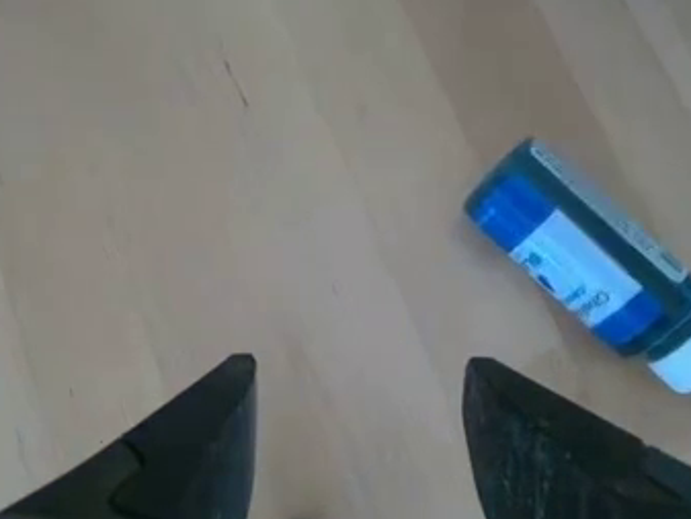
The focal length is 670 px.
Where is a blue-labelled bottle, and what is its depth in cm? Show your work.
Location: (583, 249)
Endpoints: (599, 335), (669, 254)
Apparent span = √((669 − 599)² + (335 − 254)²) = 107 px
True span ≈ 3.3 cm
Distance from the camera = focal length × true span / apparent span = 670 × 3.3 / 107 = 20.7 cm
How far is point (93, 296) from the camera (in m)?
0.26
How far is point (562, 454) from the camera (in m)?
0.07
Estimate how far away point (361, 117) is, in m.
0.26
